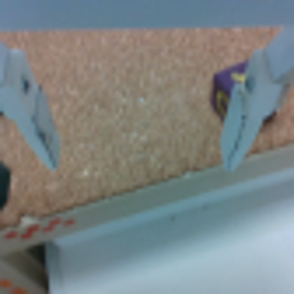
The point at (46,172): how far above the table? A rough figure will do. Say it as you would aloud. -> zero centimetres
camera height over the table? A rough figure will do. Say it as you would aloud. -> twenty-three centimetres
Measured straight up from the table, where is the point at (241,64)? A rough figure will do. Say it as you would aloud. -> four centimetres
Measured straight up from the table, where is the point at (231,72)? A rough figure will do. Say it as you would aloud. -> four centimetres
